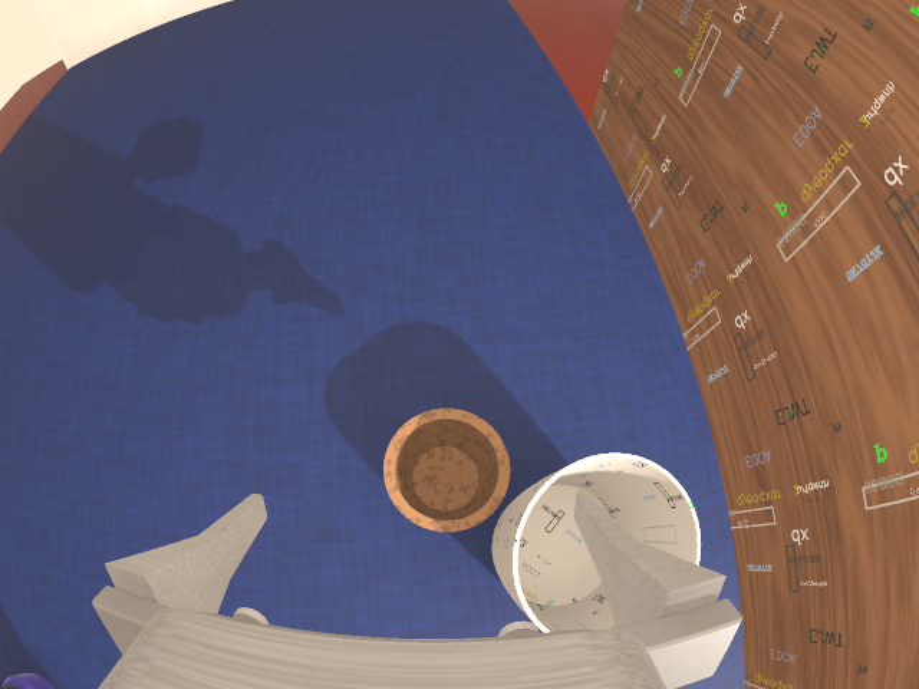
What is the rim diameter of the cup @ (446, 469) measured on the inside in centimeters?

Approx. 4.0 cm.

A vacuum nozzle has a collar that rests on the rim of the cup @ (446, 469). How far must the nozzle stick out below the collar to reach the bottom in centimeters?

Approx. 3.5 cm.

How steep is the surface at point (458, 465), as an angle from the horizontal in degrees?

Approx. 0°.

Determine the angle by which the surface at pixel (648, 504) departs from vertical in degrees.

Approx. 1°.

